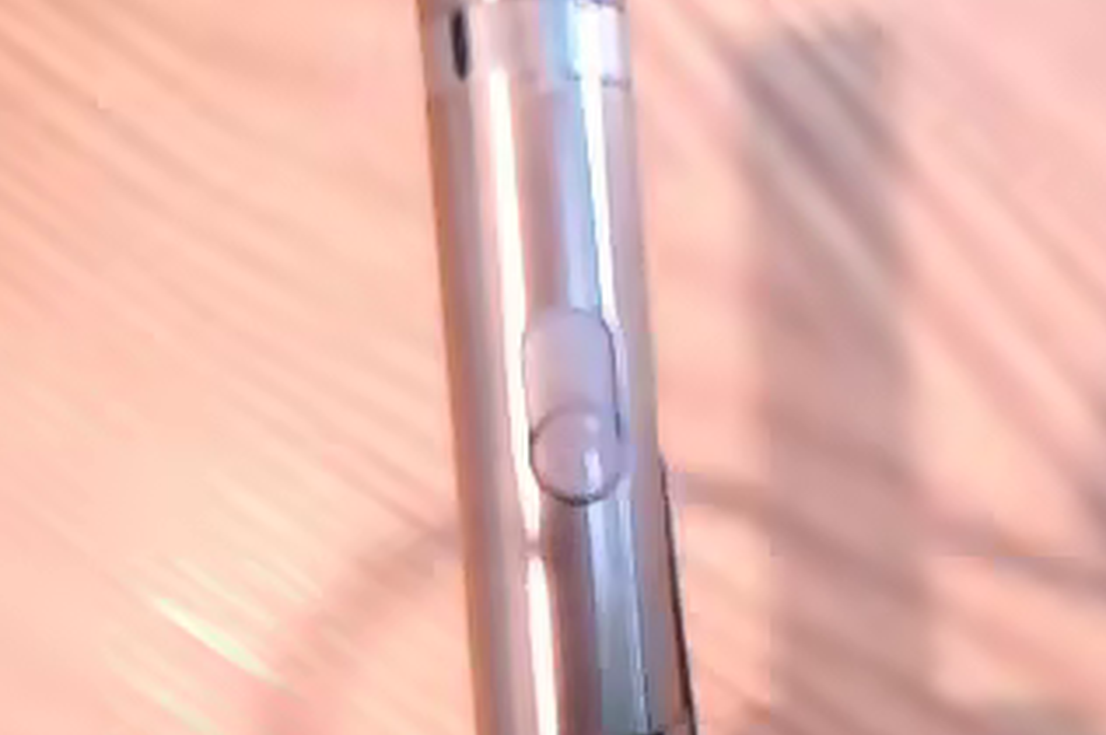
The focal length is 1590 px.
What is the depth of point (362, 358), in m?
0.186
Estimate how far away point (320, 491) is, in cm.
18.7
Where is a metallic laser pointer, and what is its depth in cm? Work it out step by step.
Pixel: (537, 358)
Opposite edges: (462, 545), (668, 529)
Apparent span = sqrt((668 - 462)**2 + (545 - 529)**2) = 207 px
Physical span ~ 1.7 cm
Distance = focal length * physical span / apparent span = 1590 * 1.7 / 207 = 13.1 cm
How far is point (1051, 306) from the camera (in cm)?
17.7
